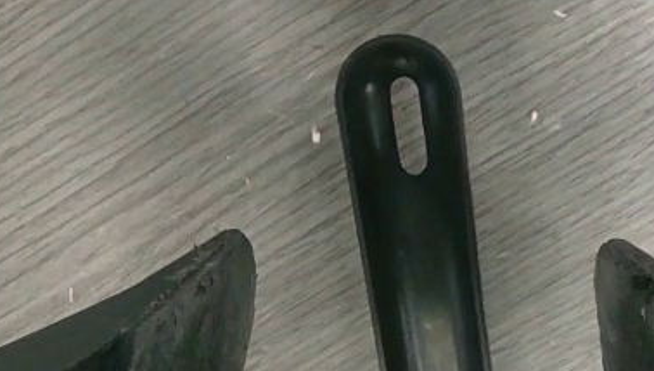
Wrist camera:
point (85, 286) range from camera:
0.19 m.
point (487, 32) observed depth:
0.16 m.
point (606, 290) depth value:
0.13 m.
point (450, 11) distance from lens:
0.16 m.
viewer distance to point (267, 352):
0.18 m.
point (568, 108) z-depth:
0.16 m.
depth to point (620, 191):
0.17 m.
